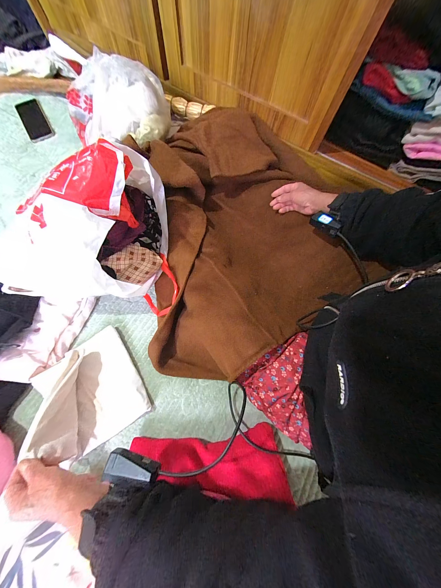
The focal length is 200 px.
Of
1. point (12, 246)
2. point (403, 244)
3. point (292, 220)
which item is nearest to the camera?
point (403, 244)

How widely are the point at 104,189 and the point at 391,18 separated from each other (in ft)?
2.19

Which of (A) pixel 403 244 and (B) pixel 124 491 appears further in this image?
(A) pixel 403 244

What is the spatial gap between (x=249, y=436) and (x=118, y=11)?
123.6 centimetres

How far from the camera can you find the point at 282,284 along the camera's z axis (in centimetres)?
51.2

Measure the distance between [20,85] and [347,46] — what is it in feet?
3.13

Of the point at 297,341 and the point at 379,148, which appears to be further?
the point at 379,148

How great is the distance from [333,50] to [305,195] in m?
0.35

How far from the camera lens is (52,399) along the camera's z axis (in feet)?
1.14

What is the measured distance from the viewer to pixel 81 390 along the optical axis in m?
0.43

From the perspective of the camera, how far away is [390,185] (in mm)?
601

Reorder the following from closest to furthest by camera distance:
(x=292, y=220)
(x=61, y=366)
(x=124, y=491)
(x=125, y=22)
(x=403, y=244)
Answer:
(x=124, y=491) < (x=403, y=244) < (x=61, y=366) < (x=292, y=220) < (x=125, y=22)

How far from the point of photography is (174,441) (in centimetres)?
37.9

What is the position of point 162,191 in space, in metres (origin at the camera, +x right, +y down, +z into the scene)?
(-0.129, -0.228, 0.437)

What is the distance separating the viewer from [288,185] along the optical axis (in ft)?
1.72

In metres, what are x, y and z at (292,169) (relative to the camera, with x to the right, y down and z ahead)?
(0.237, -0.410, 0.648)

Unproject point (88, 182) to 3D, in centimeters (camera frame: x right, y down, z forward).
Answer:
(-21.0, -17.7, 31.2)

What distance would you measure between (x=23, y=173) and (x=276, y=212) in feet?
2.48

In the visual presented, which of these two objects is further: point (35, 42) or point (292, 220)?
point (35, 42)

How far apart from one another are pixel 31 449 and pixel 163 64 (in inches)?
39.84

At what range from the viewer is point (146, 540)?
7.53 inches

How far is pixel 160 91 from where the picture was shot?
53.0 centimetres

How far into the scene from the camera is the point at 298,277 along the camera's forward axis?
0.51 m
